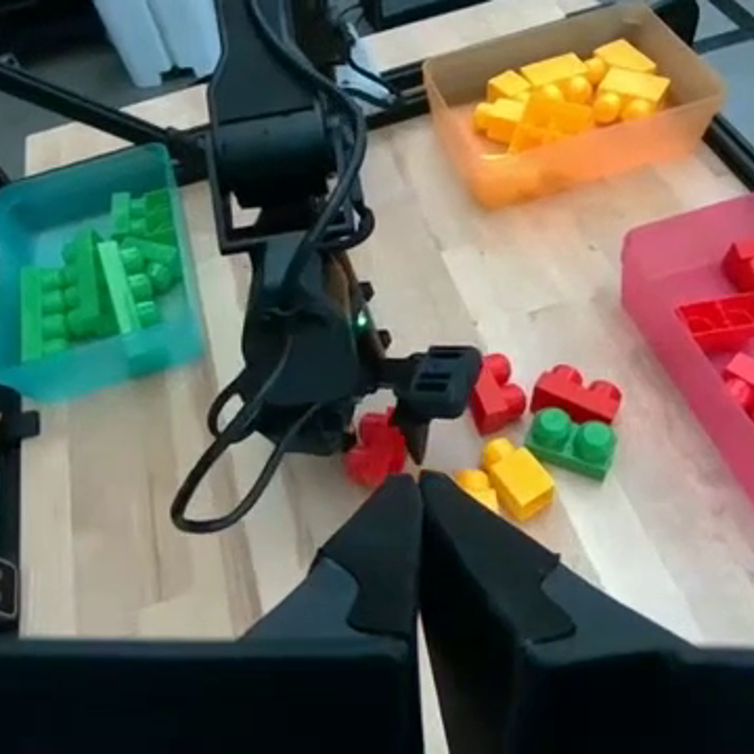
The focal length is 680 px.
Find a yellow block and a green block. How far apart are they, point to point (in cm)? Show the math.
Yellow block: pixel (627, 59), depth ≈ 71.7 cm
Green block: pixel (574, 447), depth ≈ 49.9 cm
Difference in the image plane ≈ 41.2 cm
Depth difference = 71.7 - 49.9 = 21.8 cm
Straight-line distance = √(difference in the image plane² + depth difference²) = √(41.2² + 21.8²) = 46.6 cm
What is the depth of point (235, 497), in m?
0.55
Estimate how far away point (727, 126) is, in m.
0.66
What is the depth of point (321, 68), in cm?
68.6
